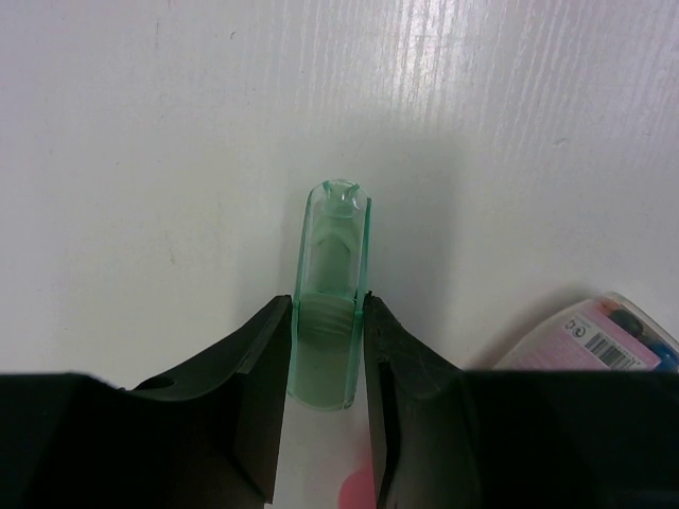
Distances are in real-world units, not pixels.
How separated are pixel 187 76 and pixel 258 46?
0.090 ft

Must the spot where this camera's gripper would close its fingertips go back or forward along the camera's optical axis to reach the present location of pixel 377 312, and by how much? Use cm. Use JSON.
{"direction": "back", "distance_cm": 2.5}

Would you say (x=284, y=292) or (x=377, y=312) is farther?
(x=284, y=292)

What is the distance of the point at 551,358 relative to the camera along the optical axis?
0.454 ft

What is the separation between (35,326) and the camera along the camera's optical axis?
176mm

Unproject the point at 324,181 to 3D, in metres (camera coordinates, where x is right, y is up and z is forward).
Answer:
(-0.007, 0.026, 0.147)

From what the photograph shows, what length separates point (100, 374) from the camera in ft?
0.584

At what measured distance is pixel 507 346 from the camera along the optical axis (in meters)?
0.154

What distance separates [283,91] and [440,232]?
73 mm

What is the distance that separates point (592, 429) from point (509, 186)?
12.1 cm

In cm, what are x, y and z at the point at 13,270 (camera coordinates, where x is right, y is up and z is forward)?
(-13.7, -0.7, 17.1)

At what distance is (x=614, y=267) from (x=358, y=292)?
0.293ft

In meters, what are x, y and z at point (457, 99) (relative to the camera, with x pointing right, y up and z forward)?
(0.037, 0.051, 0.136)

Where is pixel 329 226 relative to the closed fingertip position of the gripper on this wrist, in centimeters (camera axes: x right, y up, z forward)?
(0.2, 2.8, -0.5)

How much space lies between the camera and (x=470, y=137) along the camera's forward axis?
0.138m

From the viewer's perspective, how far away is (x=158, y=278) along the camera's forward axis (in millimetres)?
163

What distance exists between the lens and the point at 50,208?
0.531ft

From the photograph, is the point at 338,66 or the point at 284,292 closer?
the point at 338,66

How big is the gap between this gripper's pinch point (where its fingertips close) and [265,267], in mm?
28

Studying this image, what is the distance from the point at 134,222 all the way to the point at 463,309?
0.129 m

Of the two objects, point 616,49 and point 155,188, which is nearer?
point 616,49

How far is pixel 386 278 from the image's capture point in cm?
15.3

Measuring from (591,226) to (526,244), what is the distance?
0.022 m

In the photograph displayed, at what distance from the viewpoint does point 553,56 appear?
129mm

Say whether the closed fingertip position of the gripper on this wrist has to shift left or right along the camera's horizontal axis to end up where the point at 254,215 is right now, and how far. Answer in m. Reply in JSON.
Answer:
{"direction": "left", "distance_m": 0.026}
